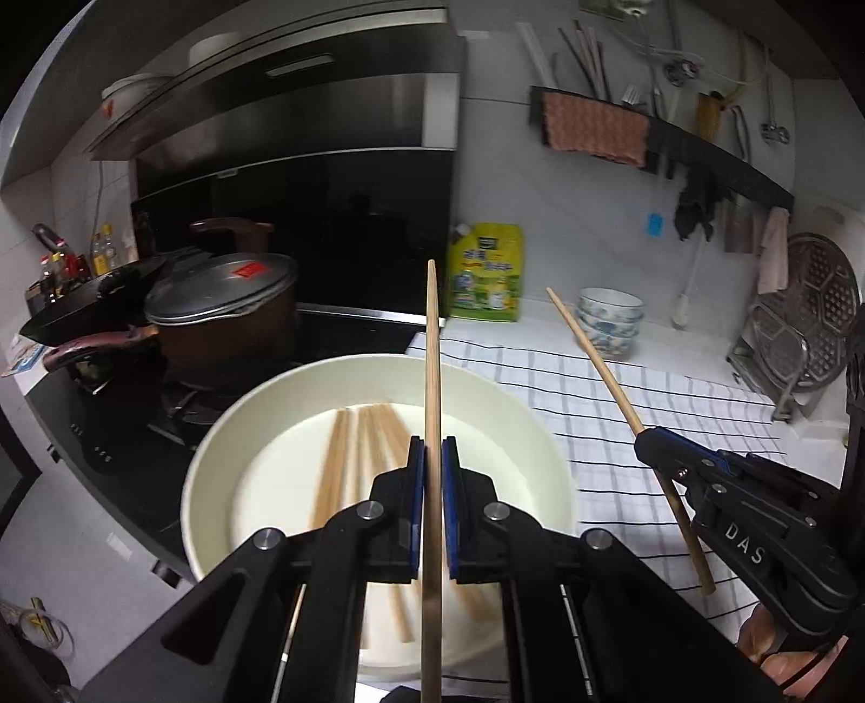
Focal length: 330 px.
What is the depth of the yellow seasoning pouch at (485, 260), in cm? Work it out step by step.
True size ≈ 17.7 cm
Endpoints: (482, 320), (487, 222)
Size in pixels = √((487 - 482)² + (320 - 222)²) = 98 px
Distance = focal length × true size / size in pixels = 330 × 17.7 / 98 = 59.6 cm
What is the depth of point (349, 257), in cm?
54.3
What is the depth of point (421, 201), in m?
0.469
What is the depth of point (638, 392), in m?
0.423
